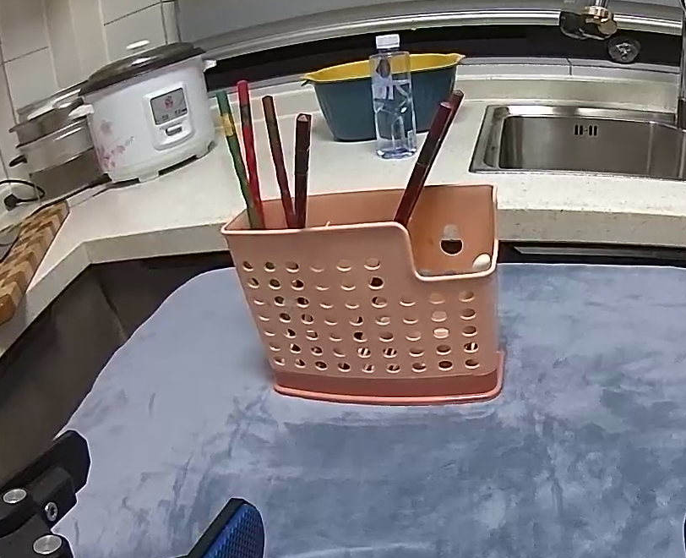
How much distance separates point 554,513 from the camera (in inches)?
10.15

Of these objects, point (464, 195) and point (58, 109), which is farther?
point (58, 109)

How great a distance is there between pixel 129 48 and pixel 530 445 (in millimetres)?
967

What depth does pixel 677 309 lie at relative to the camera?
1.322 feet

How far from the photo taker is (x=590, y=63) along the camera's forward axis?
968mm

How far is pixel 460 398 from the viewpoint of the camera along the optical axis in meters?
0.364

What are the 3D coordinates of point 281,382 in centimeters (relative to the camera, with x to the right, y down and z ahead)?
(-5.1, 8.2, 41.9)

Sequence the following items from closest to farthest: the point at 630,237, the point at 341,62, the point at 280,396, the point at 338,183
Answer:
the point at 280,396 → the point at 630,237 → the point at 338,183 → the point at 341,62

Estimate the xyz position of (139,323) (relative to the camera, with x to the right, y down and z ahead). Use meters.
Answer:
(-0.329, 0.059, 0.796)

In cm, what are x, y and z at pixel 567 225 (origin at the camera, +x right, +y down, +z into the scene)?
(23.3, -6.2, 51.7)

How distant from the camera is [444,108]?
31.1 cm

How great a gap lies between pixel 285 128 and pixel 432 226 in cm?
76.7

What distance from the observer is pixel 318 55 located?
45.49 inches

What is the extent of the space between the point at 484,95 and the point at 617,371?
803 millimetres

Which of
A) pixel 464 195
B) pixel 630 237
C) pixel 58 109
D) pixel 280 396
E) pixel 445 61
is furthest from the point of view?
pixel 58 109

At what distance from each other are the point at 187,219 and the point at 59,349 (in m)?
0.271

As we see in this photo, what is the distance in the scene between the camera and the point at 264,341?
40.1cm

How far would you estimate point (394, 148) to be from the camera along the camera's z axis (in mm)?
732

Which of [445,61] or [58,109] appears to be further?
[58,109]

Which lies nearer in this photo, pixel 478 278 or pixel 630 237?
pixel 478 278

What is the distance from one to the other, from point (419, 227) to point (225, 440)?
214 millimetres

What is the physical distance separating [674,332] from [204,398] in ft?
1.323

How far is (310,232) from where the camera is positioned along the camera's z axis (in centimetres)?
32.6
